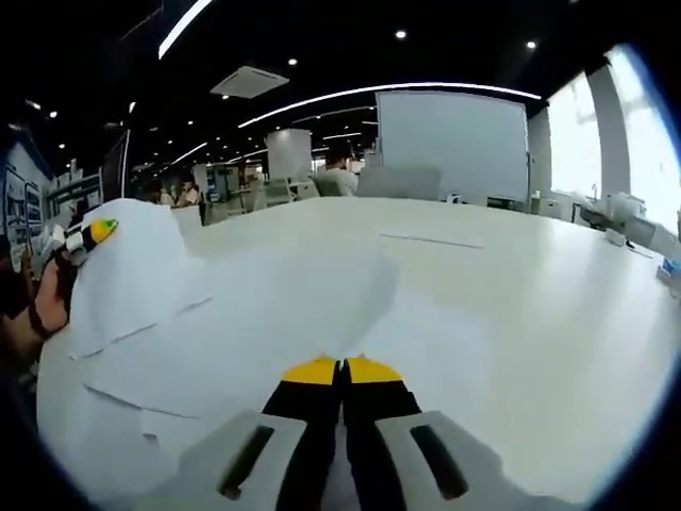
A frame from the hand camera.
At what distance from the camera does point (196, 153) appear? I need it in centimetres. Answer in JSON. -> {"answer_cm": 451.2}
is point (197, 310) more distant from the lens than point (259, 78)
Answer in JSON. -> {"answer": false}
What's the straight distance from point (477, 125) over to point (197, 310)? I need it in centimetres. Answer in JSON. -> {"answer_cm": 136.7}
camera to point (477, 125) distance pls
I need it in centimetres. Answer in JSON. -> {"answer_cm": 88.7}
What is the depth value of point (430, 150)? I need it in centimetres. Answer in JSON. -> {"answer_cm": 104.2}
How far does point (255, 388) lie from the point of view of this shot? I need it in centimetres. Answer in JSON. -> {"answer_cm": 11.0}
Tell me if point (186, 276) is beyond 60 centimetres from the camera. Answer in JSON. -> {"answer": false}
